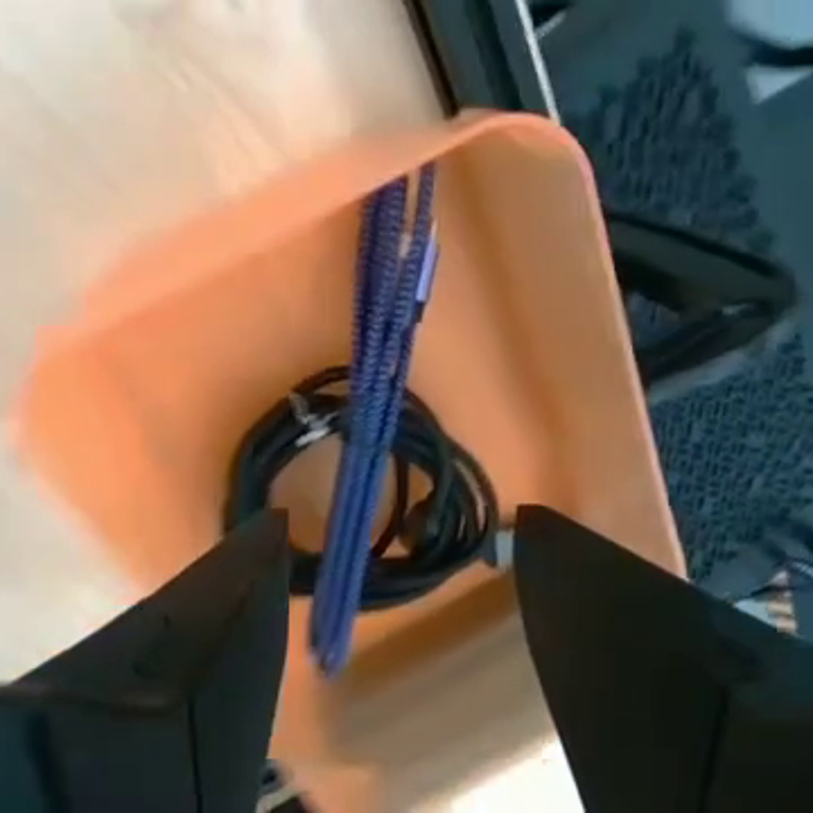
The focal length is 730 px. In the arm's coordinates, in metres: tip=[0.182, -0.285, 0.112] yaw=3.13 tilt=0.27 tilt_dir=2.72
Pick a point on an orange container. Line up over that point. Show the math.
Orange container: pixel (213, 317)
Spot straight below the gripper: (273, 314)
Error right in the image ≈ -0.016 m
Error up in the image ≈ 0.001 m
Image right, in the arm's axes = (cos(yaw), sin(yaw)) = (cos(3.13), sin(3.13)) = (-1.000, 0.012)
Image up, in the arm's axes = (-sin(yaw), cos(yaw)) = (-0.012, -1.000)
Move = error right · image right + error up · image up = -0.016 · (-1.000, 0.012) + 0.001 · (-0.012, -1.000) = (0.016, -0.001) m
Target = tip + move = (0.182, -0.285) + (0.016, -0.001) = (0.198, -0.286) m
Distance to move = √(0.016² + (-0.001)²) = 0.016 m
Lined up before moving (within 0.02 m)? 0.016 < 0.02, so yes
